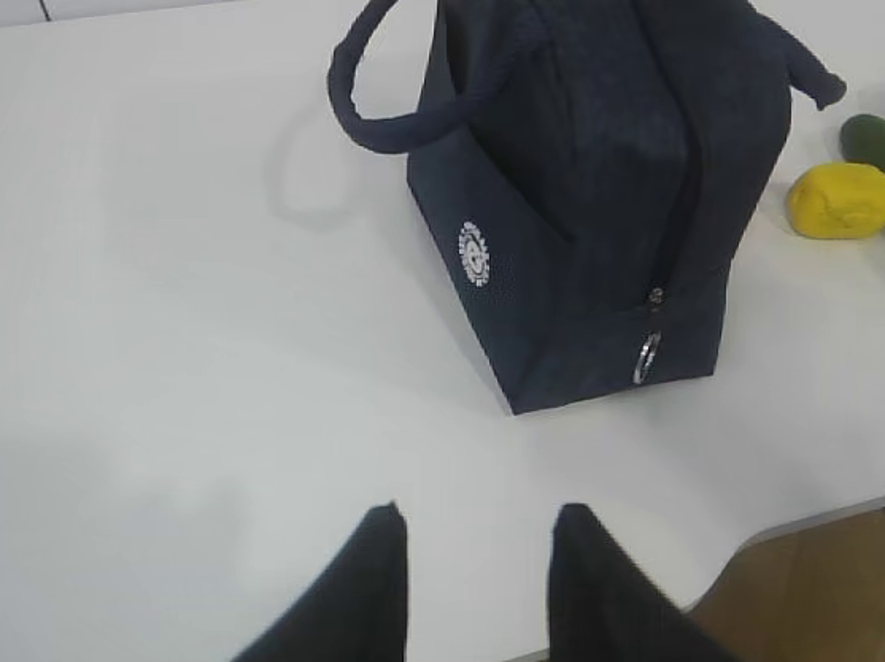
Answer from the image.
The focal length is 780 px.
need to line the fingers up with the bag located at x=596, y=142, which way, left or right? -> Right.
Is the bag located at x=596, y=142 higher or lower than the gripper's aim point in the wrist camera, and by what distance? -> Up 3.9 centimeters.
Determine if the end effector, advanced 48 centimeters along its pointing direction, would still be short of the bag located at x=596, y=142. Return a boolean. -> False
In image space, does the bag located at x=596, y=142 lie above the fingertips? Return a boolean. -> True.
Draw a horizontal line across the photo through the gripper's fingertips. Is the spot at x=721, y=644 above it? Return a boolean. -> False.
